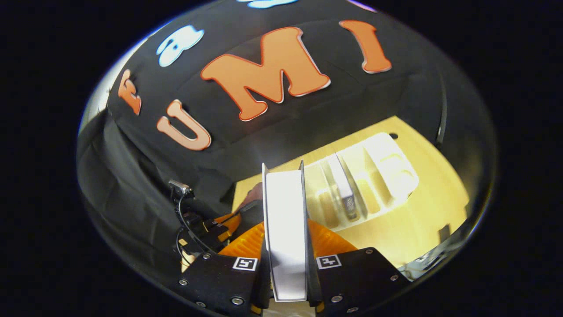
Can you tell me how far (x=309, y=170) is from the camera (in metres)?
0.510

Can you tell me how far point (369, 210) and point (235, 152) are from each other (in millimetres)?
673

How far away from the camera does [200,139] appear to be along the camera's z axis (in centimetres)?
56.5

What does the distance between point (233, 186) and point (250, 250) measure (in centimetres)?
89.1

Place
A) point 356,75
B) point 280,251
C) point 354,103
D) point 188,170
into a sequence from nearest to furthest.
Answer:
point 280,251
point 356,75
point 354,103
point 188,170

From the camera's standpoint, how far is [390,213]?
14.95 inches

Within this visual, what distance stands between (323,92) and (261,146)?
404 millimetres

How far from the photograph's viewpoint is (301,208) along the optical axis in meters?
0.121

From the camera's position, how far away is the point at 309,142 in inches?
27.81

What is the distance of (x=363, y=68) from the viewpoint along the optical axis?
360 mm

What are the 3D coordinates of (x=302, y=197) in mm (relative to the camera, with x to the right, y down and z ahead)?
(19, 38, 125)

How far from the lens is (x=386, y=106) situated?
527 mm

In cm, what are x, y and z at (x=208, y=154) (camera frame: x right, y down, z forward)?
(-37.5, -4.1, 64.9)

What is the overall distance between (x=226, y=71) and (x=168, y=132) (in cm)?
40.5

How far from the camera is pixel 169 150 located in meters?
0.550

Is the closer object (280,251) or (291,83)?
(280,251)

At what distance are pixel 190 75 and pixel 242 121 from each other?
1.026ft

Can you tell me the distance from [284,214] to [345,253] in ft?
0.219

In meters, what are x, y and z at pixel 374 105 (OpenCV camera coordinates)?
(0.450, -0.308, 0.525)

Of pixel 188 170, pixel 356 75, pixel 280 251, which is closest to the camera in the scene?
pixel 280 251

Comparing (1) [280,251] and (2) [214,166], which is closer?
(1) [280,251]

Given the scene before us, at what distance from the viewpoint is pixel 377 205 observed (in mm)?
433
